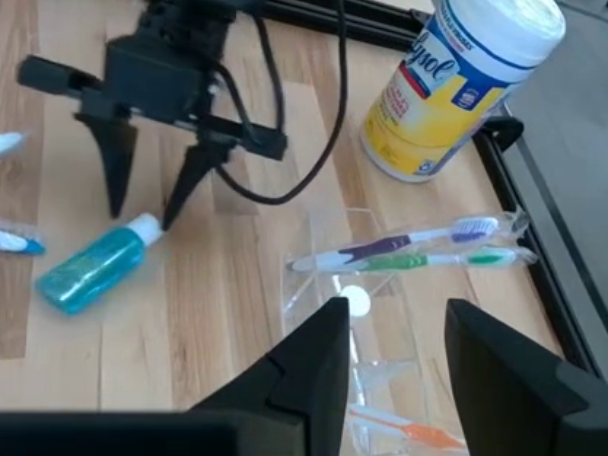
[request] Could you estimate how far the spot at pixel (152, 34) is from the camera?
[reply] I'd say 32 centimeters.
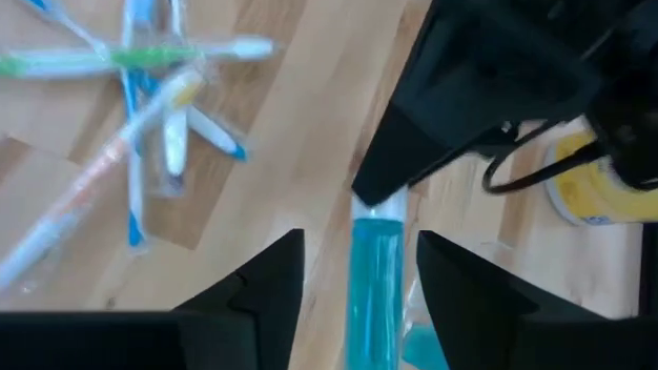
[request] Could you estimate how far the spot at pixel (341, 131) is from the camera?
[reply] I'd say 30 centimeters.
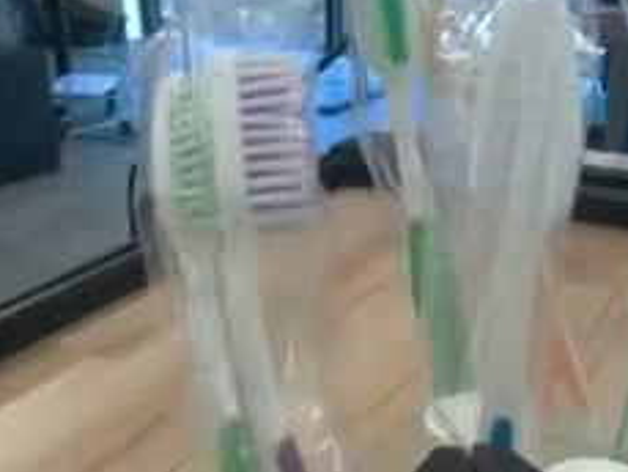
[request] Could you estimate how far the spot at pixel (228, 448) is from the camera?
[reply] I'd say 15 centimeters.
